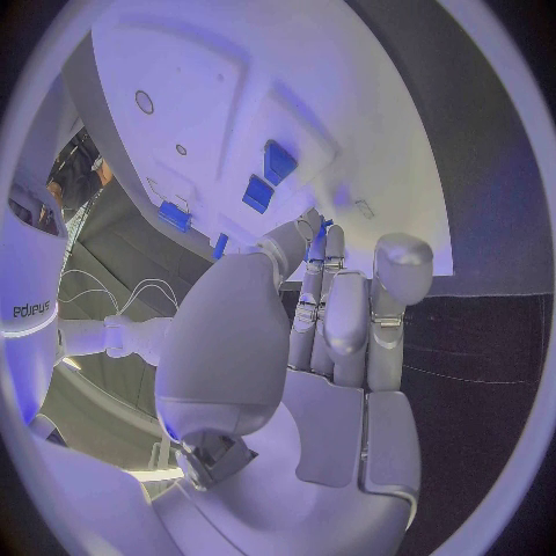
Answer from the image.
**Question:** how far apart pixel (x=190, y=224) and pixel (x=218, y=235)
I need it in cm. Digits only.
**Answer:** 8.4

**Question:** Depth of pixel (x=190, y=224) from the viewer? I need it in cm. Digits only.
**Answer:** 31.7

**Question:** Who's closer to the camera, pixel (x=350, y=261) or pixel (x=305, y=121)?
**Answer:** pixel (x=305, y=121)

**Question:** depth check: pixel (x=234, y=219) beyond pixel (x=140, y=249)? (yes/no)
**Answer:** no

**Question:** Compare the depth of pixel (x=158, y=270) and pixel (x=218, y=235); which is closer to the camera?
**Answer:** pixel (x=218, y=235)

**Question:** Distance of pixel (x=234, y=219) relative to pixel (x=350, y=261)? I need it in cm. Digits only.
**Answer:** 16.9

